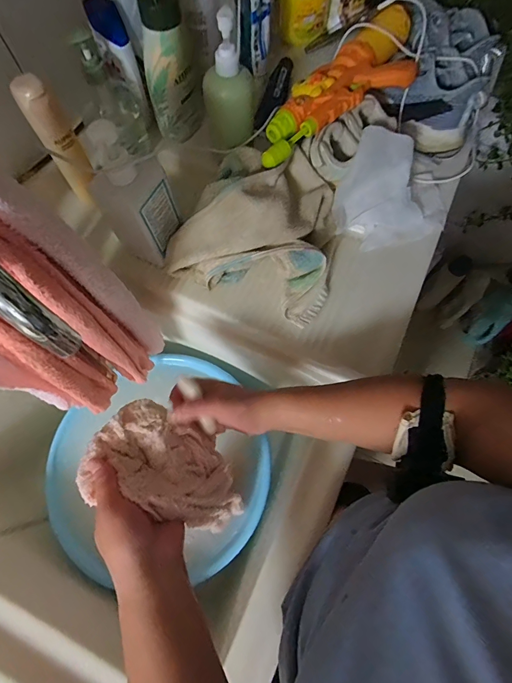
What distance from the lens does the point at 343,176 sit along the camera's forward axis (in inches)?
20.23

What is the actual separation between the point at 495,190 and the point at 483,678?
1294 mm

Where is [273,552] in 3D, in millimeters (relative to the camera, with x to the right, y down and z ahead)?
(23, 266, 451)

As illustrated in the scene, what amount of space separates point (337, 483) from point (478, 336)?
1387 mm

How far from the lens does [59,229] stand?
29.0cm

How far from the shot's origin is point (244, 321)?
500mm

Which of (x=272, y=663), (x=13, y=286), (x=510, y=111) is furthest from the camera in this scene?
(x=510, y=111)

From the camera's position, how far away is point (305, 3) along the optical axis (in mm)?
627

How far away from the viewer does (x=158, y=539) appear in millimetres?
313

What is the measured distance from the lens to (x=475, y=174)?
110.2 cm

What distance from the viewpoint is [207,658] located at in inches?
11.65

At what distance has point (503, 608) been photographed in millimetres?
191

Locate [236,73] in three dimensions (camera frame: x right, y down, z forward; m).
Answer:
(-0.025, -0.344, 0.458)

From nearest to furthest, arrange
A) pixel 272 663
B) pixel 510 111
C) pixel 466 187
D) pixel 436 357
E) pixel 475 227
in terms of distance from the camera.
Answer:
pixel 272 663 → pixel 510 111 → pixel 466 187 → pixel 475 227 → pixel 436 357

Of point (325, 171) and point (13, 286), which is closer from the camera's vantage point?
point (13, 286)

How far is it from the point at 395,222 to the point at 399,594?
46.0 centimetres

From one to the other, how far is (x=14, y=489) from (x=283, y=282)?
51.4 centimetres

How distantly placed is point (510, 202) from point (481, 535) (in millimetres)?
1242

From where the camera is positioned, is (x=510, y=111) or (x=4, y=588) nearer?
(x=4, y=588)

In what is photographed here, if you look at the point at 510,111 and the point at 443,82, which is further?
the point at 510,111

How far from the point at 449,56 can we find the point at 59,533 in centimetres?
93.8

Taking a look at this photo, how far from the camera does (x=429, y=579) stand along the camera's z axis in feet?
0.734

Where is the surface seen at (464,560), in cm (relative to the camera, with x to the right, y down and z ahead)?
(12.7, 13.4, 21.7)
